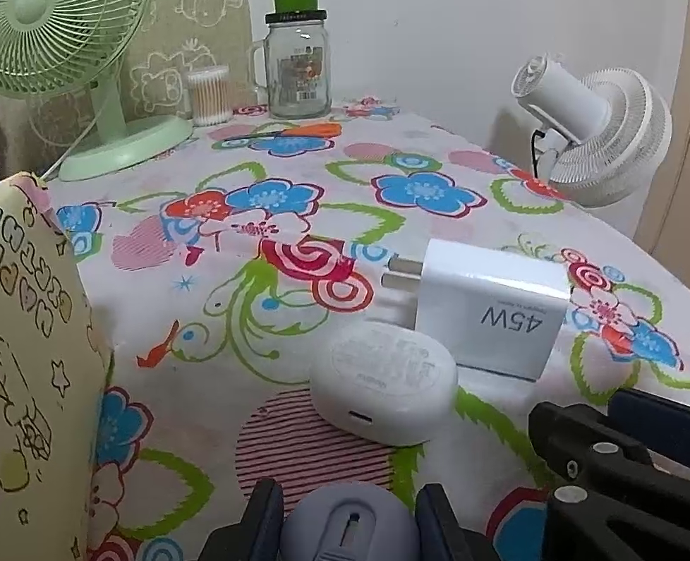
Tell me the distance from the camera to the flowered desk located at [271, 226].
approx. 27.3 centimetres

How far off is the point at [171, 249] from whoever took this picture?
approx. 25.2 centimetres

Camera distance of the point at [316, 307]?
approx. 20.6 centimetres

nearer the camera? the point at [290, 500] or the point at [311, 185]
the point at [290, 500]

Which of these two is further from the camera: the point at [578, 373], the point at [105, 99]?
the point at [105, 99]

How far would I have to move to get from the point at [311, 185] to the point at [105, 99] in a straight line?
approx. 30.9 centimetres

